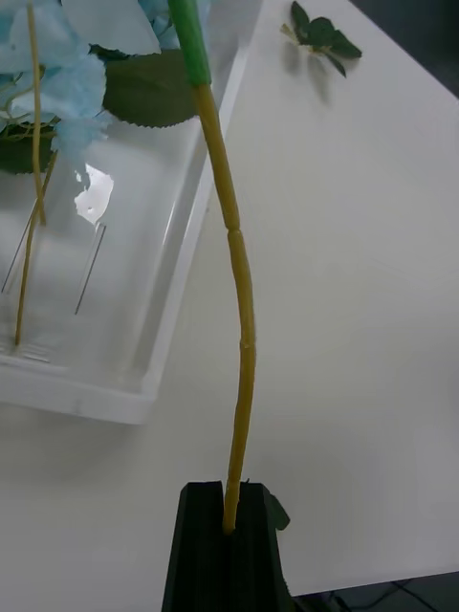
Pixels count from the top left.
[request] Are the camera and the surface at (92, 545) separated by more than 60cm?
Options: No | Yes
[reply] No
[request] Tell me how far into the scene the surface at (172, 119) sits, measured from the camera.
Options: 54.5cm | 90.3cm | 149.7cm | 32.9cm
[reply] 32.9cm
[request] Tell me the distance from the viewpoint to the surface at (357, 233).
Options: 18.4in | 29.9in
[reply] 18.4in
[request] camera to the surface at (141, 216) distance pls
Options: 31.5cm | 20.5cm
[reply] 31.5cm
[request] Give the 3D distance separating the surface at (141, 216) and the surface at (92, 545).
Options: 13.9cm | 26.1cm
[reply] 26.1cm
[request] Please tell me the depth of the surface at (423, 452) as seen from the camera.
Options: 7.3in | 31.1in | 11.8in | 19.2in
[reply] 19.2in
